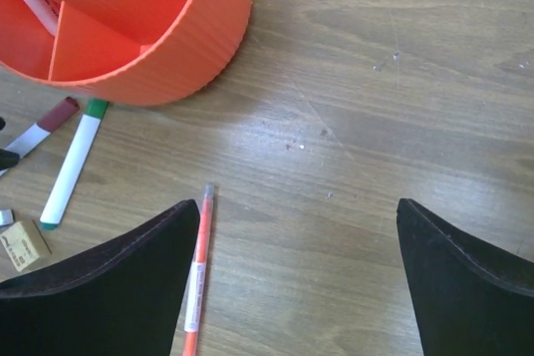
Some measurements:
<question>Estimate how far the orange highlighter sits to the left or right of the gripper tips. (in centimeters)</question>
<answer>7.4 cm left.</answer>
<question>Compute the distance along the gripper's forward axis from the finger tips to the orange highlighter. (in centimeters)</question>
<answer>1.8 cm.</answer>
